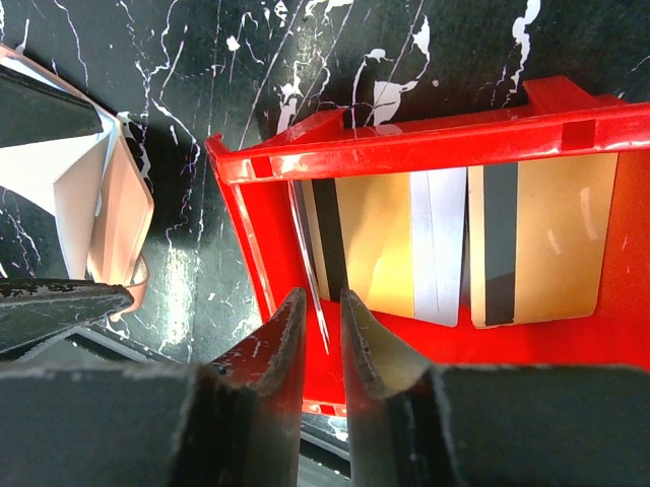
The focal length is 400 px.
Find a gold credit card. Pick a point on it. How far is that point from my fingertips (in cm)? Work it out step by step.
Where the fingertips would meet: pixel (324, 299), depth: about 14.9 cm
Gold credit card: pixel (538, 212), depth: about 15.6 cm
Ahead = object depth - fingertip depth = 15.6 - 14.9 = 0.7 cm
Right of the fingertips: about 8.5 cm
Down from the fingertips: about -3.3 cm
Total distance = sqrt(ahead^2 + right^2 + down^2) = sqrt(0.7^2 + 8.5^2 + (-3.3)^2) = 9.1 cm
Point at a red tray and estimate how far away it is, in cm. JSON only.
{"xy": [565, 121], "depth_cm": 9.5}
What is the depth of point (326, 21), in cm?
17.4
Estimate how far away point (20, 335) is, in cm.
12.2
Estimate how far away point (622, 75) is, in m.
0.150
